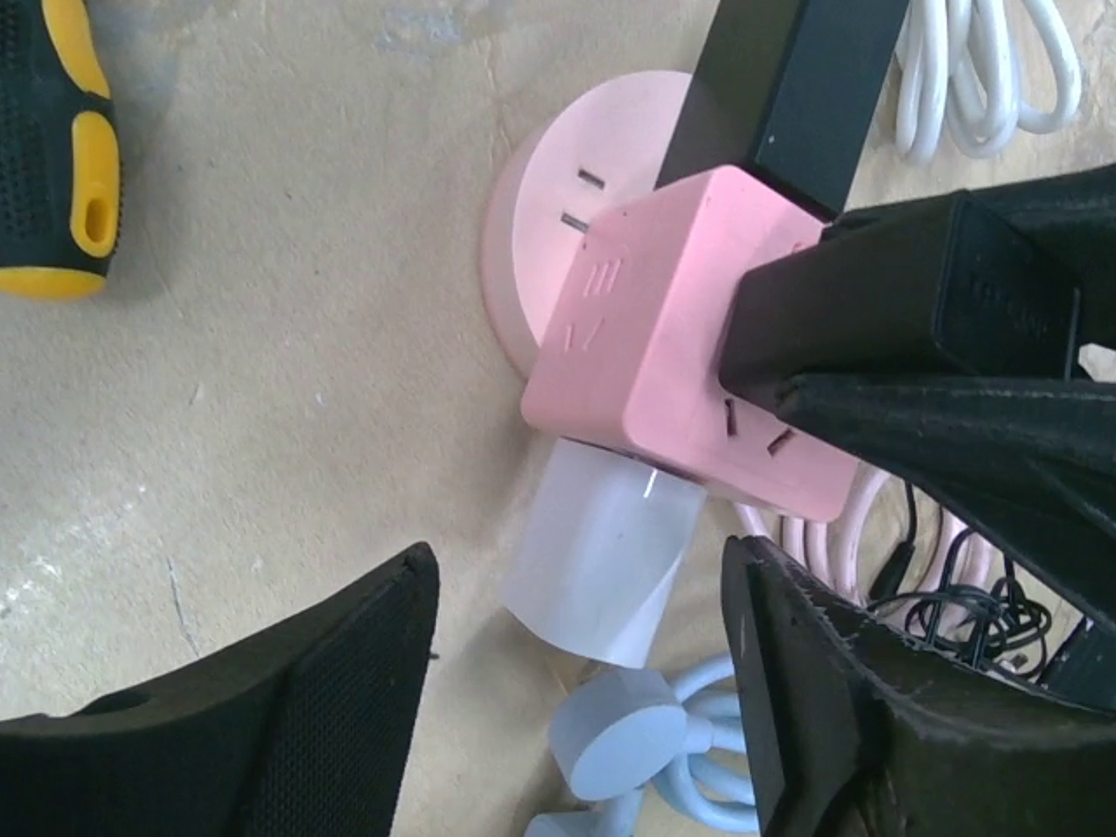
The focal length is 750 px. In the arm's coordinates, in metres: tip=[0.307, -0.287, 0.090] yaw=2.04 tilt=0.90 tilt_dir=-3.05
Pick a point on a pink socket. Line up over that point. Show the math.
Pink socket: at (623, 393)
Going straight down, the gripper lands at: (566, 535)
Gap right in the image: about 0.003 m
Gap up in the image: about 0.030 m
Image right, in the arm's axes = (cos(yaw), sin(yaw)) = (cos(2.04), sin(2.04)) = (-0.452, 0.892)
Image up, in the arm's axes = (-sin(yaw), cos(yaw)) = (-0.892, -0.452)
Move = gap right * image right + gap up * image up = 0.003 * (-0.452, 0.892) + 0.030 * (-0.892, -0.452) = (-0.028, -0.011) m
Goal = tip + move = (0.307, -0.287) + (-0.028, -0.011) = (0.279, -0.298) m
Distance to move = sqrt((-0.028)^2 + (-0.011)^2) = 0.030 m
Lined up before moving (within 0.02 m)? 0.030 >= 0.02, so no
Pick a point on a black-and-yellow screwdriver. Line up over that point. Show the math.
Black-and-yellow screwdriver: at (21, 100)
Going straight down, the gripper lands at: (566, 535)
Gap right in the image: about -0.100 m
Gap up in the image: about 0.086 m
Image right, in the arm's axes = (cos(yaw), sin(yaw)) = (cos(2.04), sin(2.04)) = (-0.452, 0.892)
Image up, in the arm's axes = (-sin(yaw), cos(yaw)) = (-0.892, -0.452)
Move = gap right * image right + gap up * image up = -0.100 * (-0.452, 0.892) + 0.086 * (-0.892, -0.452) = (-0.032, -0.128) m
Goal = tip + move = (0.307, -0.287) + (-0.032, -0.128) = (0.275, -0.415) m
Distance to move = sqrt((-0.032)^2 + (-0.128)^2) = 0.132 m
Lined up before moving (within 0.02 m)? 0.132 >= 0.02, so no
